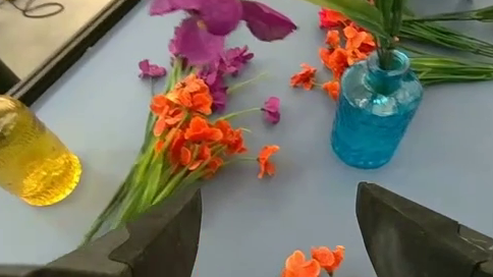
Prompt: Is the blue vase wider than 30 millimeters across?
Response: Yes.

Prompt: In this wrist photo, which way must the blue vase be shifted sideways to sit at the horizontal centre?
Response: Left.

